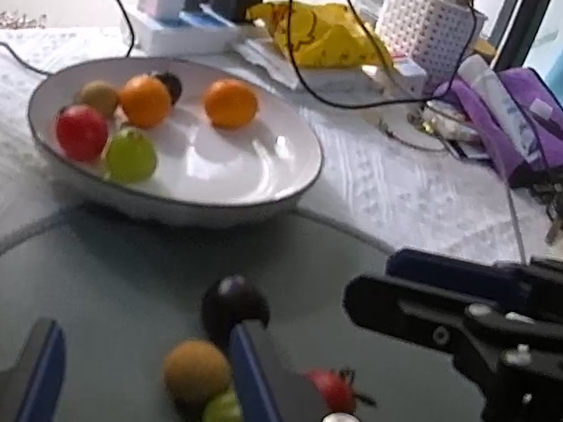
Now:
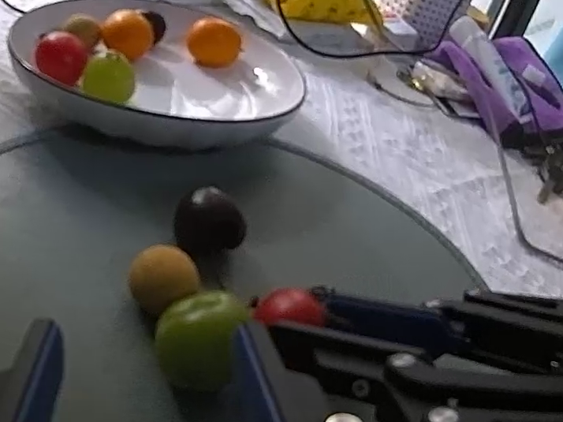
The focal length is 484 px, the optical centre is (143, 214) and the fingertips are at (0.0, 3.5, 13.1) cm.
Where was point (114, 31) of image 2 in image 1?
[132, 99]
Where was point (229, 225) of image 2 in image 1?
[254, 311]
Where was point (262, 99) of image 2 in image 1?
[281, 172]
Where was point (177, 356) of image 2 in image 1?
out of view
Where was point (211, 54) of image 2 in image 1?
[228, 117]
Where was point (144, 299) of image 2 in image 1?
[179, 394]
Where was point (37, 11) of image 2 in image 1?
[54, 76]
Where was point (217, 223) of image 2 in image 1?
[242, 311]
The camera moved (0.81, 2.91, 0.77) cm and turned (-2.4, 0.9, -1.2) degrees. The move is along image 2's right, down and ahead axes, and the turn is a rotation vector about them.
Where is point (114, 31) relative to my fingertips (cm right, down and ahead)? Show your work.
Match in image 1: (132, 99)
Lens distortion: too large to triangulate
Depth ≈ 28.2 cm
Right of the camera ≈ -1.8 cm
Down from the camera ≈ -11.2 cm
Offset = (right, down, depth) - fingertips = (-1.8, -11.2, 28.2) - (0.0, 3.5, 13.1) = (-1.8, -14.7, 15.1) cm
Between the fingers? no
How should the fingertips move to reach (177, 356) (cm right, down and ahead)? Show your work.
Match in image 1: out of view, so can't triangulate
Depth ≈ 13.9 cm
Right of the camera = (x - centre x) * depth / focal length = (177 - 143) * 13.9 / 484 = 1.0 cm
Down from the camera = (y - centre y) * depth / focal length = (356 - 214) * 13.9 / 484 = 4.1 cm
Offset = (right, down, depth) - fingertips = (1.0, 4.1, 13.9) - (0.0, 3.5, 13.1) = (1.0, 0.6, 0.8) cm
Between the fingers? maybe
